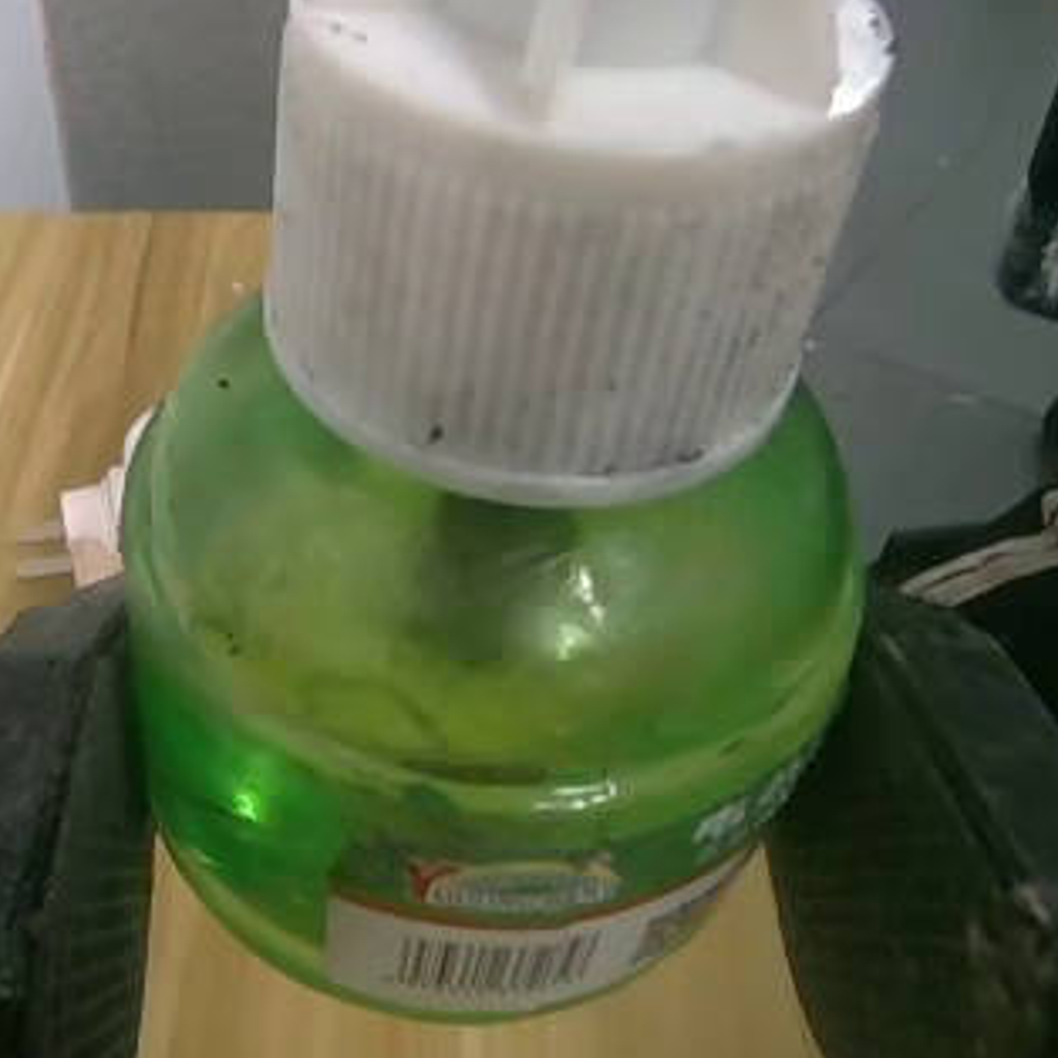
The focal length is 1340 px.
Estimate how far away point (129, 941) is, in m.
0.08
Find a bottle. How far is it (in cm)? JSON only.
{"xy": [493, 574], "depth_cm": 6.3}
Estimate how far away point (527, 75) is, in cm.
5.2
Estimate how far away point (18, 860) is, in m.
0.06
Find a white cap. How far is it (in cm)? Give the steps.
Location: (584, 62)
Edges: (285, 71), (873, 109)
Size in the image = √((873 − 285)² + (109 − 71)²) = 589 px
Real size ≈ 2.4 cm
Distance = focal length × real size ÷ size in the image = 1340 × 2.4 ÷ 589 = 5.5 cm
